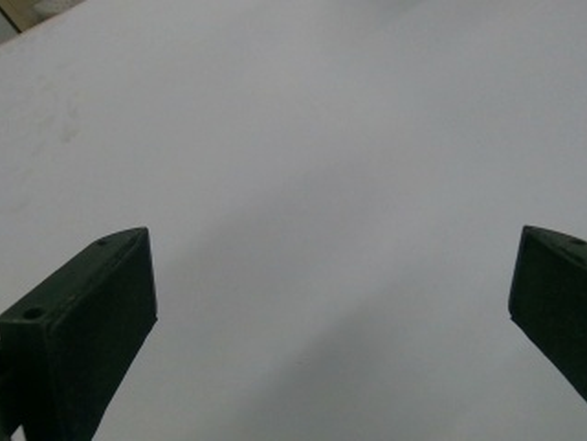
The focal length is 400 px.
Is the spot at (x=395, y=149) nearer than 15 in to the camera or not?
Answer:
yes
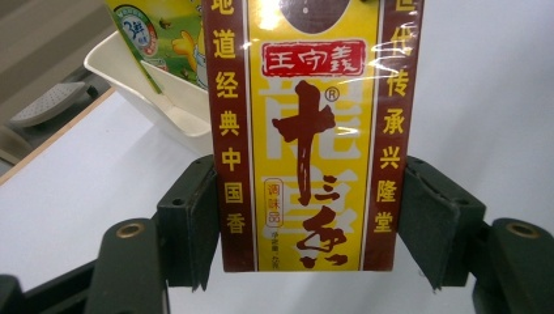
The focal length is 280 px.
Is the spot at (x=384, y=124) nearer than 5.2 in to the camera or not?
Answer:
yes
